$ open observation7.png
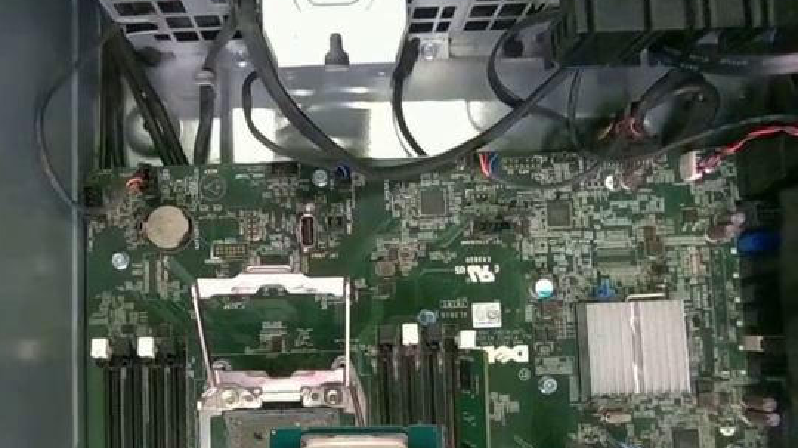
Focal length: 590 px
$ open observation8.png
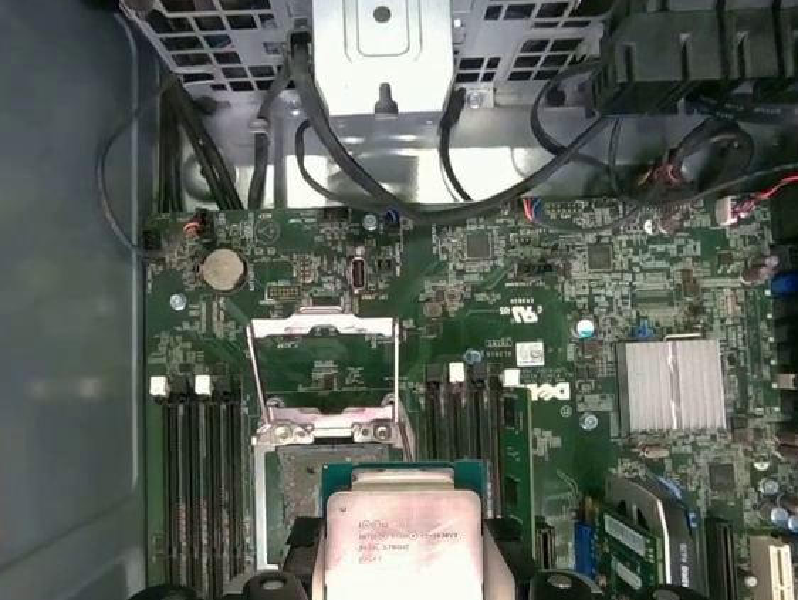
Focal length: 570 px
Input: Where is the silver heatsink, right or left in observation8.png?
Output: right
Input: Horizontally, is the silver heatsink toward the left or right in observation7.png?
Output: right
